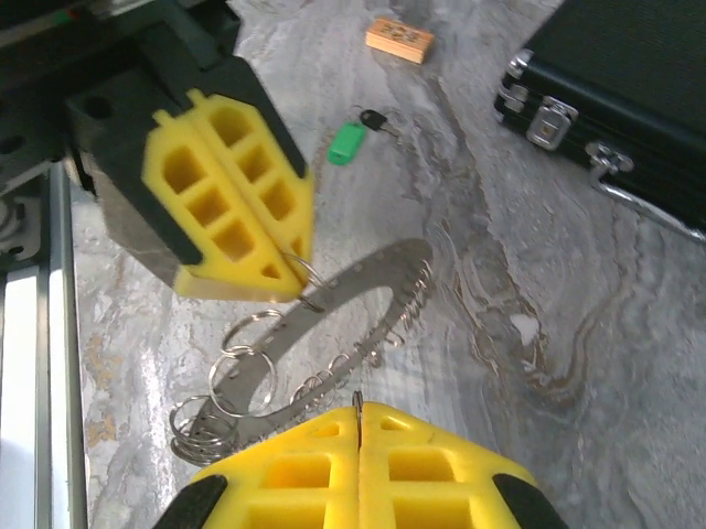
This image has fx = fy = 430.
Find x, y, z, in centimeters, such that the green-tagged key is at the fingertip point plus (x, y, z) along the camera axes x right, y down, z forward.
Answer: (-0.9, -13.3, 26.8)
